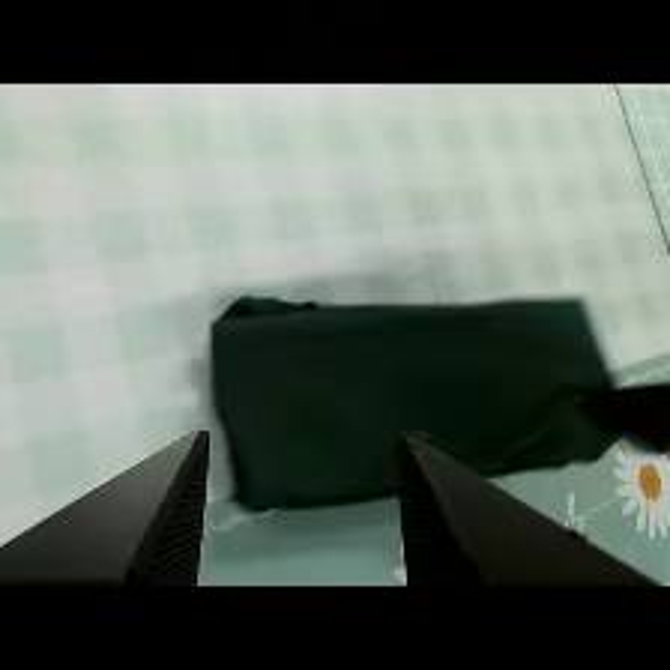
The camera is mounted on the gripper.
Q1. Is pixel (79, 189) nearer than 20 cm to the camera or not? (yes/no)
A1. no

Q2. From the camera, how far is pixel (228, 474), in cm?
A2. 54.5 cm

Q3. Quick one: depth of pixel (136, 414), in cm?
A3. 51.9 cm

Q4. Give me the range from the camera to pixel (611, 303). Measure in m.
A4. 0.827 m

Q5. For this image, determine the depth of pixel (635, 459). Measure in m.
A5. 0.788 m

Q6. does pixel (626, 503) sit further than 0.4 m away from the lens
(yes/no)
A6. yes

